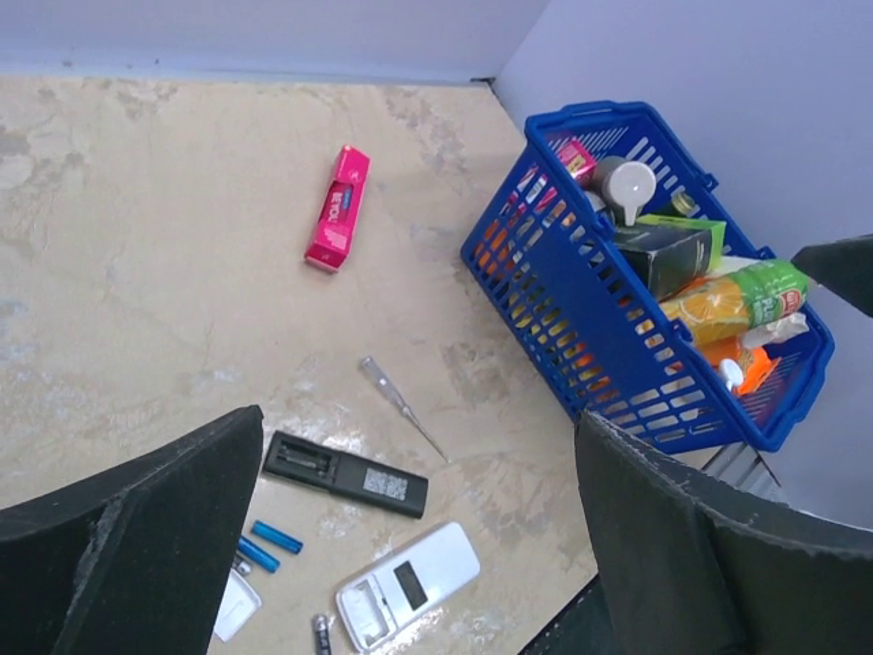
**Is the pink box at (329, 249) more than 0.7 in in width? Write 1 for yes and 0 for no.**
1

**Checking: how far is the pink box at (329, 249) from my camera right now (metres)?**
0.553 m.

